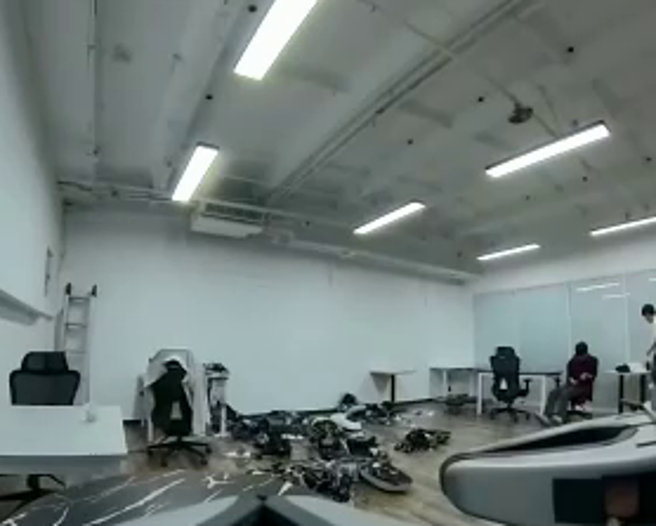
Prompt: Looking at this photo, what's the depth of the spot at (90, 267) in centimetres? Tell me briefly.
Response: About 412 centimetres from the camera.

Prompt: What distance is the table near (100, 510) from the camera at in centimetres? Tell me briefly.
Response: Roughly 58 centimetres from the viewpoint.

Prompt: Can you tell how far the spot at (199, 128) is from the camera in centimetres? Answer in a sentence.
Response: Its depth is about 356 centimetres.

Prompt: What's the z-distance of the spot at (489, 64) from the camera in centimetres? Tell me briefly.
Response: Approximately 305 centimetres.

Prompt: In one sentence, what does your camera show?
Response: A large white-walled room with a jumble of dark items piled on the floor, some desks and office chairs around it, and two people on the right.

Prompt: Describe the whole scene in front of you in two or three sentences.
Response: You are looking across a spacious room with white walls, an exposed ceiling and long rectangular lights. A messy heap of mostly dark items covers the middle of the floor, with desks, black office chairs and a ladder around the edges. On the right, one person is seated near glass panels and another is partly visible at the edge of the view.

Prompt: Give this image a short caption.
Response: Cluttered floor in a bright office

